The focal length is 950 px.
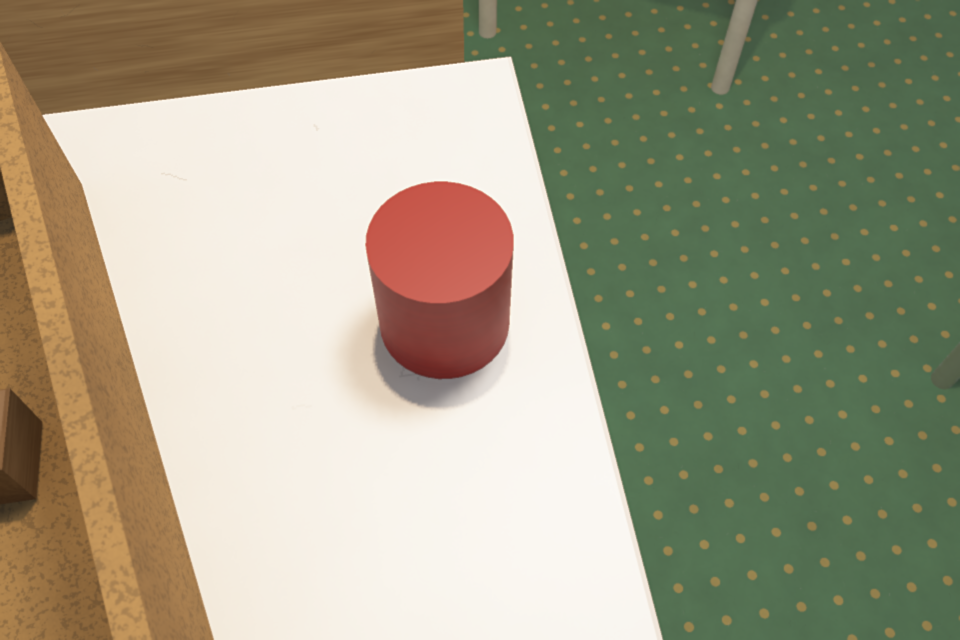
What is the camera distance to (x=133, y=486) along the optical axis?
24.4 cm

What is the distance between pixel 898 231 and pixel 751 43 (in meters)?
0.400

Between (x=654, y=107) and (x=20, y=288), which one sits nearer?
(x=20, y=288)

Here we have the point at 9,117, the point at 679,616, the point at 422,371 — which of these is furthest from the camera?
the point at 679,616

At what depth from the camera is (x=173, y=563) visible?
10.16 inches

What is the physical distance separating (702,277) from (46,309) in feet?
3.706

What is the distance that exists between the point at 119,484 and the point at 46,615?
77 millimetres

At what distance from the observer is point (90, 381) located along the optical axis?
24.0 cm

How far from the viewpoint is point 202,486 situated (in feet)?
0.982

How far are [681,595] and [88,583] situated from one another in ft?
2.946

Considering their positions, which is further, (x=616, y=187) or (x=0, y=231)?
(x=616, y=187)

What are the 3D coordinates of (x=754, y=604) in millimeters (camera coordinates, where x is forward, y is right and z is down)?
(1071, 310, 321)

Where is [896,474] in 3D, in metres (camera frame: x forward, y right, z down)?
(1.150, 0.504, 0.187)

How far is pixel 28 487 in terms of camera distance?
0.288 m

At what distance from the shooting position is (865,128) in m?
1.429

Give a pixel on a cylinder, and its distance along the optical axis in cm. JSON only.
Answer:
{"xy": [441, 277], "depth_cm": 28.1}

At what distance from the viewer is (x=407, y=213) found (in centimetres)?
29.3

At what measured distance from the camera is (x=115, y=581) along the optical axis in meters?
0.209
